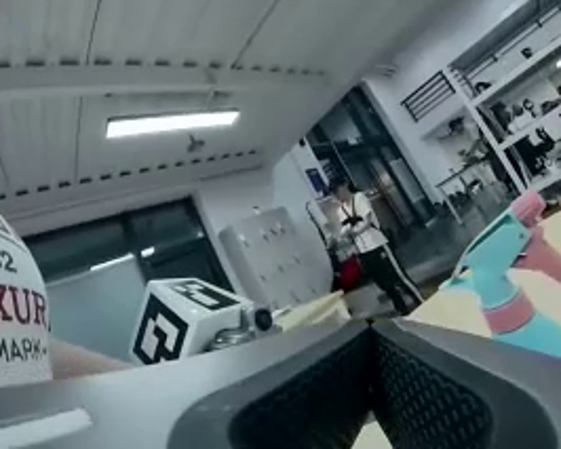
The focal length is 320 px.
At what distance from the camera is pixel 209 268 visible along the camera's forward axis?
424.0 cm

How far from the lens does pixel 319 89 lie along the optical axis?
3.35 meters

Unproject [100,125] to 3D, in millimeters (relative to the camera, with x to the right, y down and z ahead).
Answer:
(-1602, -779, 2643)

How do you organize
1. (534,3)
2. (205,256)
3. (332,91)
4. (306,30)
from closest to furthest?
1. (534,3)
2. (306,30)
3. (332,91)
4. (205,256)

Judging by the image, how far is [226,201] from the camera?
433.9 cm

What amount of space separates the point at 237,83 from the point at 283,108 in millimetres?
1144

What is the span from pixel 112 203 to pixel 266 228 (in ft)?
5.87

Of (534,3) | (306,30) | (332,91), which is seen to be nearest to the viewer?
(534,3)

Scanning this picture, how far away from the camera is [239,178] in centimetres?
456.3

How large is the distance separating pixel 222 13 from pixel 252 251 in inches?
98.49

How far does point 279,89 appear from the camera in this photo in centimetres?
303.1

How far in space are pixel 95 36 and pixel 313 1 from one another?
64.61 inches

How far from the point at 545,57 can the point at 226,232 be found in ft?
11.88

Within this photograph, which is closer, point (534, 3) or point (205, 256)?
point (534, 3)

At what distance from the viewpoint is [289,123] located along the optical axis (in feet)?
13.31

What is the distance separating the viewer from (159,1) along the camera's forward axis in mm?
1716

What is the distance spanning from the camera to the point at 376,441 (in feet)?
1.18

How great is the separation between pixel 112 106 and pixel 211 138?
1381 mm

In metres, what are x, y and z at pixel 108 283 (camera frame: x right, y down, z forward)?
(-1.908, 0.690, 3.576)

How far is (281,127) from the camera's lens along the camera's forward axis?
419.2cm

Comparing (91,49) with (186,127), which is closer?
(91,49)

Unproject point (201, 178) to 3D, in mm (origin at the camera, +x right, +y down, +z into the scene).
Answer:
(-1031, -574, 4185)
